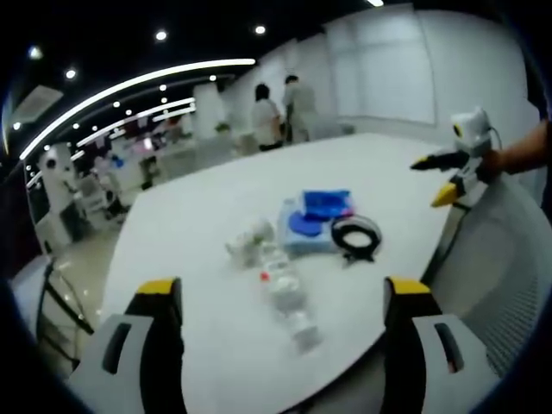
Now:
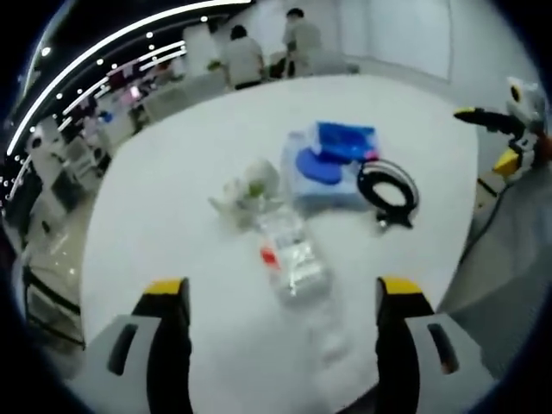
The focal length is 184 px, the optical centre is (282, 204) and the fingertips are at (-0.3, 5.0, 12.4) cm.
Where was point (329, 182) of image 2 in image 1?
[311, 235]
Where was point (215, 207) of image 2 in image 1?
[228, 251]
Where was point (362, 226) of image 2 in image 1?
[334, 263]
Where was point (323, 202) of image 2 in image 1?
[305, 248]
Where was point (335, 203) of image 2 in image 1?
[314, 249]
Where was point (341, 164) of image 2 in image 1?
[322, 221]
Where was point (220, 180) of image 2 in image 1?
[231, 234]
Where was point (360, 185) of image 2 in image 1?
[334, 235]
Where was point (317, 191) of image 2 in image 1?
[301, 242]
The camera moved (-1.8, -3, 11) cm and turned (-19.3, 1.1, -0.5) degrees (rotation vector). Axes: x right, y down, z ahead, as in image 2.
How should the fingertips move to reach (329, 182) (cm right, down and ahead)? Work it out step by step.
Match in image 1: (311, 235)
Lens distortion: small
Corrected for the turn = (311, 235) rotated by (19.3, -1.1, 0.5) degrees = (307, 173)
Disparity in x = 307 - 329 = -22 px
Pixels from centre = 307 - 282 = 25 px
Depth = (focal length · move right - pixels from centre · move ahead) / disparity = (184 · (-1.8) - 25 · 11) / (-22) = (-331.2 - 275) / (-22) = -606.2 / (-22) = 27.6 cm
Right of the camera ≈ 7.2 cm
Down from the camera ≈ -3.4 cm
Offset = (right, down, depth) - fingertips = (7.2, -3.4, 27.6) - (-0.3, 5.0, 12.4) = (7.5, -8.4, 15.2) cm
Between the fingers? no
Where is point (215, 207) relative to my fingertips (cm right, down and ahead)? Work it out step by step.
Match in image 1: (228, 251)
Lens distortion: too large to triangulate
Depth by eye ≈ 23.6 cm
Right of the camera ≈ -9.0 cm
Down from the camera ≈ 0.4 cm
Offset = (right, down, depth) - fingertips = (-9.0, 0.4, 23.6) - (-0.3, 5.0, 12.4) = (-8.7, -4.6, 11.2) cm
Between the fingers? no
